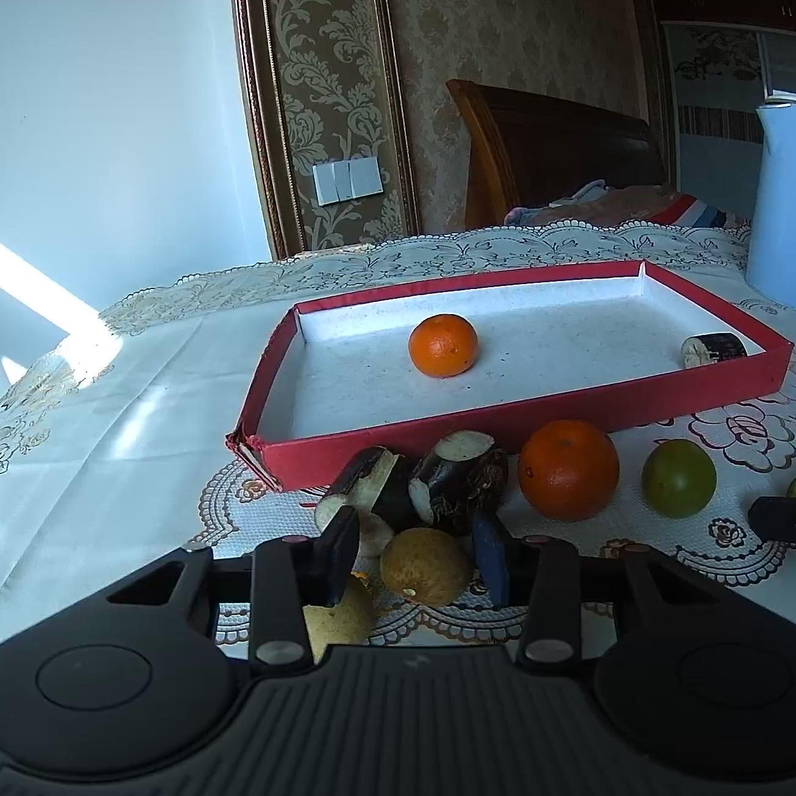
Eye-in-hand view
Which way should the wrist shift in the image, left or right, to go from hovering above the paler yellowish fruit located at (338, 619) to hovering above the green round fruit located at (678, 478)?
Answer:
right
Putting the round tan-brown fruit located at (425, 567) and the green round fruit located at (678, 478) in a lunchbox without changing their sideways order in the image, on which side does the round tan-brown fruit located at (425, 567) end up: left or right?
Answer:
left
